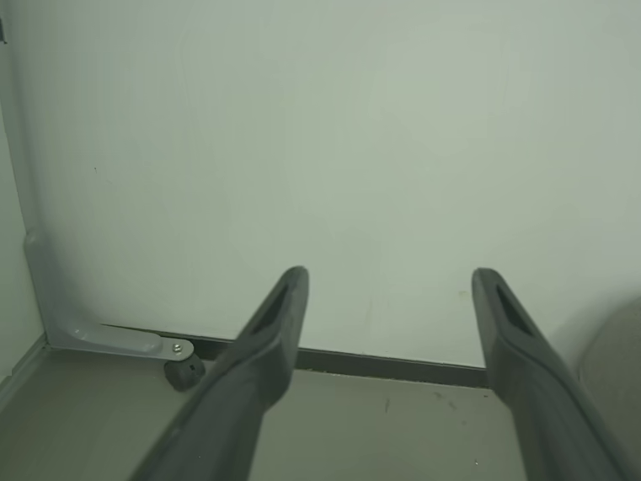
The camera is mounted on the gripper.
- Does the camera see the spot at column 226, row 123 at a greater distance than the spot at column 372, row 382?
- No.
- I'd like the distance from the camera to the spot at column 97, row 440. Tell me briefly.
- Measured from the camera, the spot at column 97, row 440 is 24.1 inches away.
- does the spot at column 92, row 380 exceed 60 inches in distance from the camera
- No.
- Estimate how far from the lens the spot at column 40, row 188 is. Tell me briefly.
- In this image, the depth of the spot at column 40, row 188 is roughly 24.7 inches.
